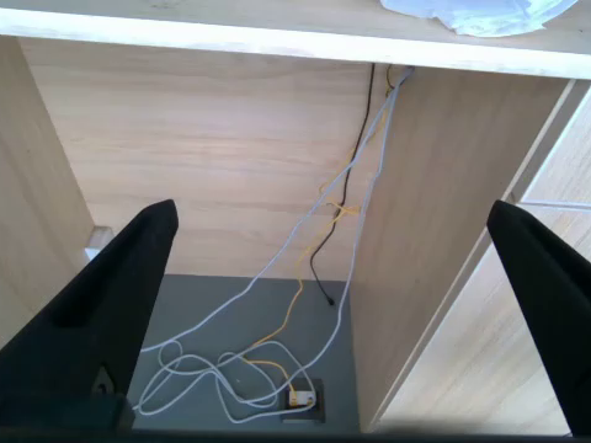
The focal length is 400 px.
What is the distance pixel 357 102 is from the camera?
35.44 inches

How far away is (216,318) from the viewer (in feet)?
4.139

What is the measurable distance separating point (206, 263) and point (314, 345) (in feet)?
1.427

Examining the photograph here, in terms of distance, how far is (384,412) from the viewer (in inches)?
33.19

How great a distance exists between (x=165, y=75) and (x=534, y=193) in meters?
0.763

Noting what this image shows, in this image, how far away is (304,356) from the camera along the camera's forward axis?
3.900ft

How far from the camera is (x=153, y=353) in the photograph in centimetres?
119.1

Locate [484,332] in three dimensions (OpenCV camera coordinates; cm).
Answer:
(27.2, 16.0, 57.0)

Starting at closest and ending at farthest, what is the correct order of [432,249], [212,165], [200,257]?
[432,249], [212,165], [200,257]

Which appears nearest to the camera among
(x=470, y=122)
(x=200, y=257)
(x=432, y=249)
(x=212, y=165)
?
(x=470, y=122)

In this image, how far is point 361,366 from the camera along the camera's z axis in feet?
3.589

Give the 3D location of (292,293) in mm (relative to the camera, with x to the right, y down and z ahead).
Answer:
(-8, 235, 1317)

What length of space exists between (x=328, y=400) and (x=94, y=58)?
101.3 centimetres

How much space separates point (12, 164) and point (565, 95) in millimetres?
938

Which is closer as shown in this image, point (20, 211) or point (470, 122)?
point (470, 122)

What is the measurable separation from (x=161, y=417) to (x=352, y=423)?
1.687 ft

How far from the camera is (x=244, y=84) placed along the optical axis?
0.882 metres

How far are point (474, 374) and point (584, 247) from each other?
34.2 centimetres

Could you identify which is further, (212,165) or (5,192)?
(212,165)

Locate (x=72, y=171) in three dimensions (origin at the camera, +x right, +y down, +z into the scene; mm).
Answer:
(-570, -127, 1051)

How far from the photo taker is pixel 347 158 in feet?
3.307

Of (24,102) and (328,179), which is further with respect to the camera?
(328,179)

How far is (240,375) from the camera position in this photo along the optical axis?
115.2cm
